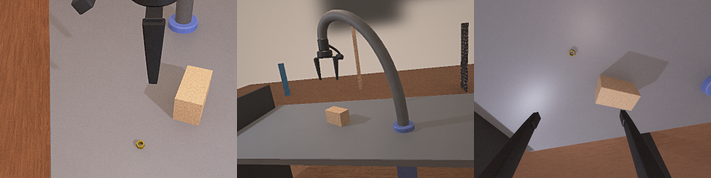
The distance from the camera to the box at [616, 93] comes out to 28.1 cm.
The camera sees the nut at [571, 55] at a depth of 29.0 cm.
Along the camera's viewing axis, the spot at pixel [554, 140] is 54.0 cm out.
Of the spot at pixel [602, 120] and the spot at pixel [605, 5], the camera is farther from the spot at pixel [602, 120].
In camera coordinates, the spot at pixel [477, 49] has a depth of 28.8 cm.
